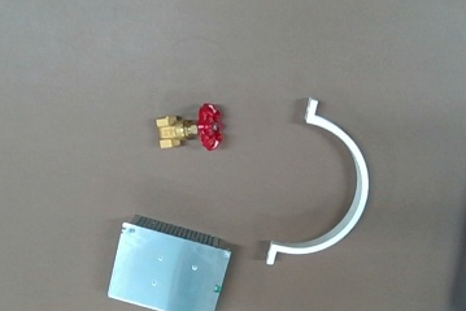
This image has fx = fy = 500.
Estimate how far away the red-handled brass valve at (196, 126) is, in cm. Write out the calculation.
Actual size ≈ 7.4 cm
Endpoints: (157, 126), (222, 126)
Size in the image = 222 − 157 = 65 px
Depth = focal length × actual size / size in the image = 500 × 7.4 / 65 = 56.9 cm
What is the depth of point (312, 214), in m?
0.605
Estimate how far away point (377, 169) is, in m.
0.587
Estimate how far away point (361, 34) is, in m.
0.553
